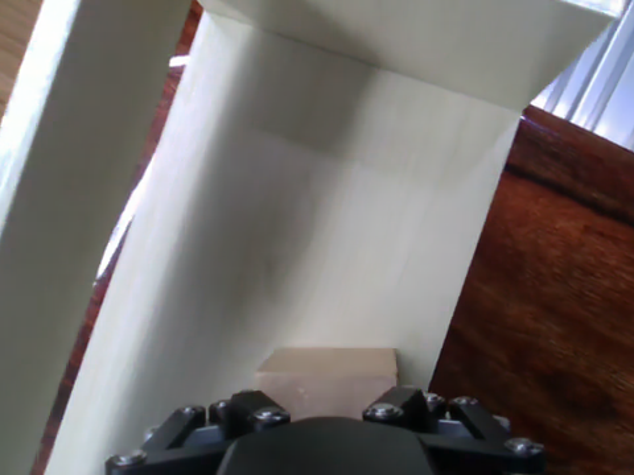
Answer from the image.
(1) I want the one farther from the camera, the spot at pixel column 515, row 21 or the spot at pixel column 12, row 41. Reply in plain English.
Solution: When the spot at pixel column 515, row 21 and the spot at pixel column 12, row 41 are compared by camera distance, the farther is the spot at pixel column 12, row 41.
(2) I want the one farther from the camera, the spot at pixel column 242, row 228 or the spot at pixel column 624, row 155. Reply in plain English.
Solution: When the spot at pixel column 242, row 228 and the spot at pixel column 624, row 155 are compared by camera distance, the farther is the spot at pixel column 624, row 155.
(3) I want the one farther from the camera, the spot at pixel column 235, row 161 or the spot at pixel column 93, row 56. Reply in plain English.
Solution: When the spot at pixel column 235, row 161 and the spot at pixel column 93, row 56 are compared by camera distance, the farther is the spot at pixel column 235, row 161.
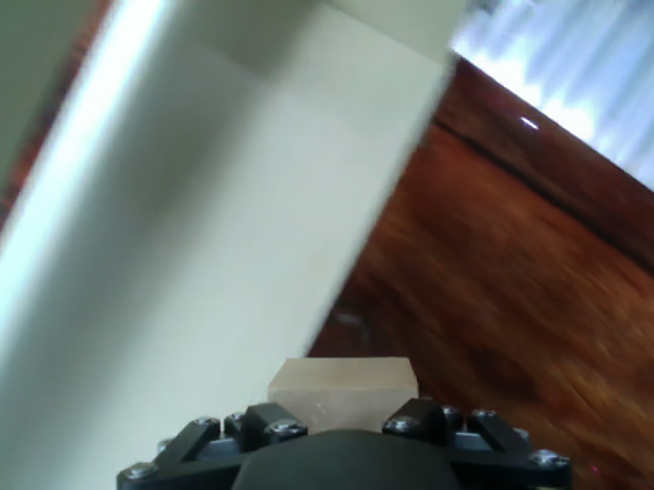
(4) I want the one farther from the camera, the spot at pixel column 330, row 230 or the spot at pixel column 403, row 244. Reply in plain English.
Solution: When the spot at pixel column 330, row 230 and the spot at pixel column 403, row 244 are compared by camera distance, the farther is the spot at pixel column 403, row 244.
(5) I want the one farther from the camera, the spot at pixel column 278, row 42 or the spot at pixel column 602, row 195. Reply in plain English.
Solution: When the spot at pixel column 278, row 42 and the spot at pixel column 602, row 195 are compared by camera distance, the farther is the spot at pixel column 602, row 195.
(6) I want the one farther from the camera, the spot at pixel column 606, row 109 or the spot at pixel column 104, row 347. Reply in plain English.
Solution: When the spot at pixel column 606, row 109 and the spot at pixel column 104, row 347 are compared by camera distance, the farther is the spot at pixel column 606, row 109.
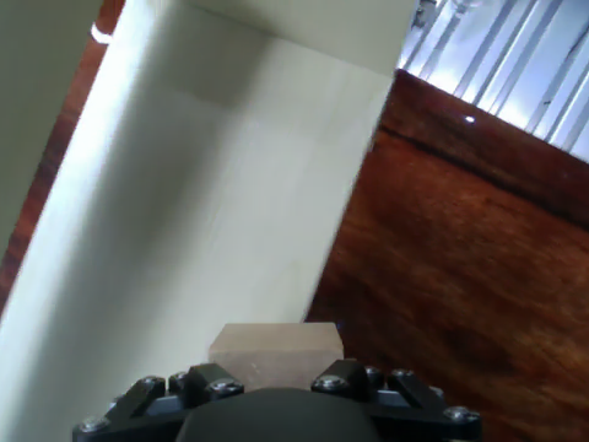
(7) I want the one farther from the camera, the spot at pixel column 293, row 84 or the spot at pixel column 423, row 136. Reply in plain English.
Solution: When the spot at pixel column 293, row 84 and the spot at pixel column 423, row 136 are compared by camera distance, the farther is the spot at pixel column 423, row 136.
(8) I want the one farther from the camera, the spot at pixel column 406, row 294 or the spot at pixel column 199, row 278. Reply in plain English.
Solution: When the spot at pixel column 406, row 294 and the spot at pixel column 199, row 278 are compared by camera distance, the farther is the spot at pixel column 406, row 294.
